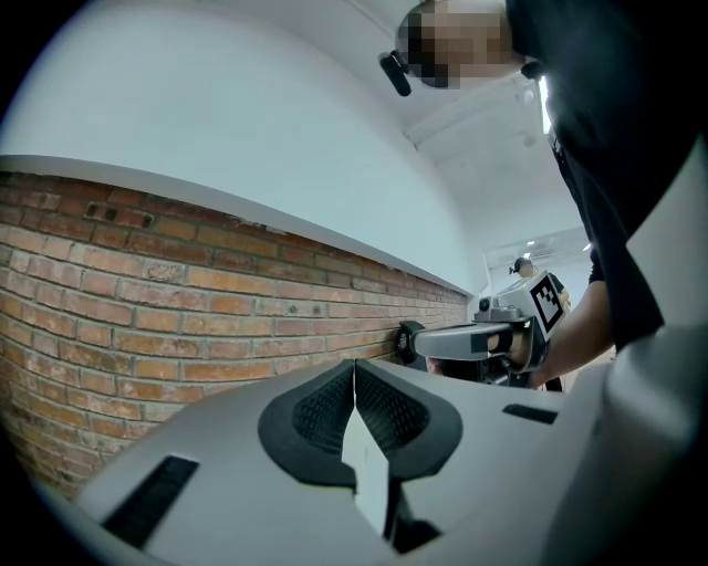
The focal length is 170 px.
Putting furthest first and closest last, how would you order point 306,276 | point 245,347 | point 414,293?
1. point 414,293
2. point 306,276
3. point 245,347

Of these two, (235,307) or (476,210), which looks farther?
(476,210)

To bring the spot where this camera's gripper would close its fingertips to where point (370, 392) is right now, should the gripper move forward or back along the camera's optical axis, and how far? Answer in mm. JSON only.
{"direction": "back", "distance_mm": 25}

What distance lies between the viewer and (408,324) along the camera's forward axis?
73.4cm

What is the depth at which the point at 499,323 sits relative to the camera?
0.152 metres

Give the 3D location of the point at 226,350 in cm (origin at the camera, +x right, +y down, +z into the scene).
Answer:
(-32.4, 18.1, 35.0)

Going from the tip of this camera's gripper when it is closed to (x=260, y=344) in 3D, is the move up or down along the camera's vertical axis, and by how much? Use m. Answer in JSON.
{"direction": "down", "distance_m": 0.124}

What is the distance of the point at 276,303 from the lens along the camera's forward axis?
1.529ft

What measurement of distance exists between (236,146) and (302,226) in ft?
0.901

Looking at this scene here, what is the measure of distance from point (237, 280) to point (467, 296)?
2772mm

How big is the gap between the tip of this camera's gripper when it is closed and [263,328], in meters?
0.420

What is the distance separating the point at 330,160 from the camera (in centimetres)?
50.7

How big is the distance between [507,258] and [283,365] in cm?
370.6

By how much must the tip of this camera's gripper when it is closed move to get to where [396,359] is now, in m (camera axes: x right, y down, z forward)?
(0.224, 0.368, 0.712)

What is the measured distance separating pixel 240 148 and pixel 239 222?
0.203 meters

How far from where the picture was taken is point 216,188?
0.266m

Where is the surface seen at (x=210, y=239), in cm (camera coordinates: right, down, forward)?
(-37.8, -11.0, 36.1)

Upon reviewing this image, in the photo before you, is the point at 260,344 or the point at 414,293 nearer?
the point at 260,344

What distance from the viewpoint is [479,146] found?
1.422m

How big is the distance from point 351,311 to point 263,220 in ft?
1.472

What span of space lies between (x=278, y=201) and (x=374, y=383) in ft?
1.387

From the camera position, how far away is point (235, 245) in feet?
1.331

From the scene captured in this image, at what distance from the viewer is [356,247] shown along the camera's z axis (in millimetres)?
596

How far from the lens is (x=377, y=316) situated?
0.767 metres

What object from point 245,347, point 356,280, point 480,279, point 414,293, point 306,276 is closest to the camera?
point 245,347

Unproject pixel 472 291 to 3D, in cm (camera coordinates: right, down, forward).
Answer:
(171.0, 15.3, 207.9)

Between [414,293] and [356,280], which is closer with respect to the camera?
[356,280]
